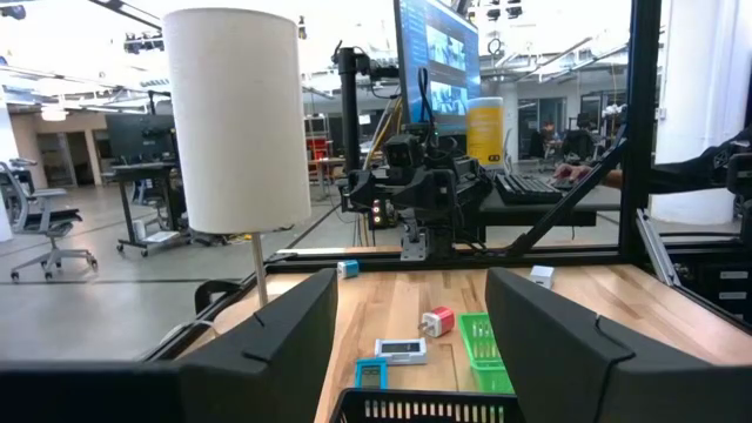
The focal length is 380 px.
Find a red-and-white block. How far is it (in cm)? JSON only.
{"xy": [435, 320], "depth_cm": 50.9}
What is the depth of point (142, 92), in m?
4.831
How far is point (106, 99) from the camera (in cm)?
485.1
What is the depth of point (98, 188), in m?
5.390
